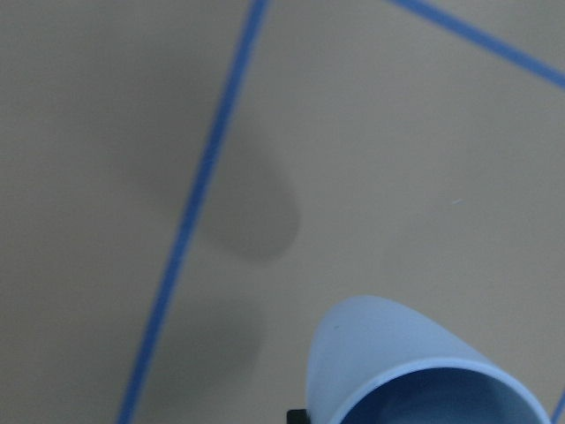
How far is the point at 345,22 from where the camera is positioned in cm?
27.2

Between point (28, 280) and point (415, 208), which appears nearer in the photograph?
point (28, 280)

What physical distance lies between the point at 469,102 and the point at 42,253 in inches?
12.35

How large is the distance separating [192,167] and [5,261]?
0.128 metres

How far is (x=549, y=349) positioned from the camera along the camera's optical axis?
380 mm

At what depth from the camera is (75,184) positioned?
0.255 metres

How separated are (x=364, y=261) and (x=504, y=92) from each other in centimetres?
16.7

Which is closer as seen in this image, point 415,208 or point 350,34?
point 350,34

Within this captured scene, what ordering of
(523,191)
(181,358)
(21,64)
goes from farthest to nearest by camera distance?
(523,191) > (181,358) > (21,64)

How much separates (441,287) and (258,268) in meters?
0.155

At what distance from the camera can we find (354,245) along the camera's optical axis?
0.309m

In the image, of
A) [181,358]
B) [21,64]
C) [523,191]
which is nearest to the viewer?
[21,64]

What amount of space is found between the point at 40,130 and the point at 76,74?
0.130ft

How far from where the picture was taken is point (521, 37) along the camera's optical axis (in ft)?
1.002

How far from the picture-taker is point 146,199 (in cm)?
26.6

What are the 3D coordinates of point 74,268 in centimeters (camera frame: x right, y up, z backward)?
(-13.4, -3.5, -26.5)

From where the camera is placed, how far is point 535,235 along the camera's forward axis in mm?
348

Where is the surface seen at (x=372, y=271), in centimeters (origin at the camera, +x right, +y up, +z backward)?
(7.0, -4.4, -31.8)

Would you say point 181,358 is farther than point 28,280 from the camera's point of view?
Yes

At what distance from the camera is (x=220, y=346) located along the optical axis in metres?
0.301

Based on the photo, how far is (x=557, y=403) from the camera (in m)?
0.399

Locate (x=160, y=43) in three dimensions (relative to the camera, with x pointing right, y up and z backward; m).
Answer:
(-0.075, 0.104, -0.250)

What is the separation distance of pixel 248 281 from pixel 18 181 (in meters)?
0.159
